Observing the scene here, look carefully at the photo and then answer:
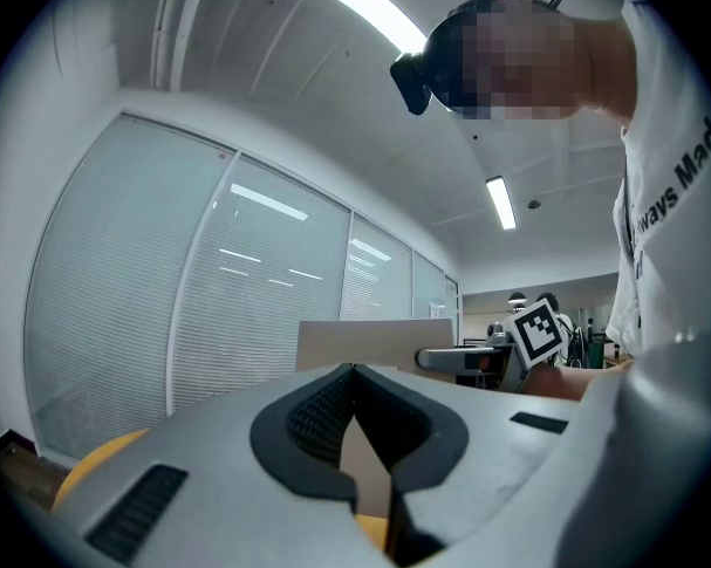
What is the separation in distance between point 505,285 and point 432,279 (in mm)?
1917

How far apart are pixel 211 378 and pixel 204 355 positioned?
0.144m

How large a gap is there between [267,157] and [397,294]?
1.833 m

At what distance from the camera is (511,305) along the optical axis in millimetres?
3544

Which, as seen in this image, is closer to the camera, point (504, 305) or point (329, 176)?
point (329, 176)

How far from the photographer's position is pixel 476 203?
2.703m

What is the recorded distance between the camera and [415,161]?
218.2 centimetres

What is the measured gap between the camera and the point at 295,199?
1.259 metres

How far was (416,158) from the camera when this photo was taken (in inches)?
84.26

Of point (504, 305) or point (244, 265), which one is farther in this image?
point (504, 305)

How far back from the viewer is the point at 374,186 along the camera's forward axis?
1.972 m

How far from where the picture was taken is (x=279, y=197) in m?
1.169

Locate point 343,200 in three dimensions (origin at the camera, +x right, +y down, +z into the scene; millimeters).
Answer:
(-110, -787, 1567)

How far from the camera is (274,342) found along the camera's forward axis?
3.487 feet

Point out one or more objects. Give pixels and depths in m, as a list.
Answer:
- folder [377,343]: 0.230 m

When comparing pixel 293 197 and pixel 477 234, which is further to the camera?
pixel 477 234

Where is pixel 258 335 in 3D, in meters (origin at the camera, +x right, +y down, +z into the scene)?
(-0.603, 0.325, 1.001)

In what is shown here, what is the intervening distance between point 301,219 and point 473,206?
318.0cm
